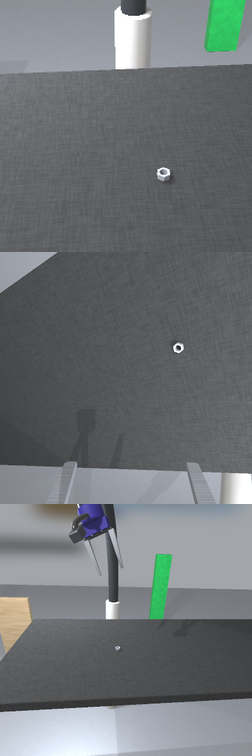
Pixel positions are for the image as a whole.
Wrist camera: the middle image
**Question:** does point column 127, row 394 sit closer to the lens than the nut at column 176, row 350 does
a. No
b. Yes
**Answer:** a.

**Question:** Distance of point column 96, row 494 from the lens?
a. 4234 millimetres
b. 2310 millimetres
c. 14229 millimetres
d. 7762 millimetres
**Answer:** b.

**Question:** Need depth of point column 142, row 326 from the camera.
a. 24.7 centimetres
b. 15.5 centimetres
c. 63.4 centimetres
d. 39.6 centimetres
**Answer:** d.

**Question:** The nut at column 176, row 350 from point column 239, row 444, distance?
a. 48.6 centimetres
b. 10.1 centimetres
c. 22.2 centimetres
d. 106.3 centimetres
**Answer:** c.

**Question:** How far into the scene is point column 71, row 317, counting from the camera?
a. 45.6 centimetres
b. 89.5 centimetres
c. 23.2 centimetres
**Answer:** a.

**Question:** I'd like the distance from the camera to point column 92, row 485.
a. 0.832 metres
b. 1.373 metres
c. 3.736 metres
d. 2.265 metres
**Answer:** d.

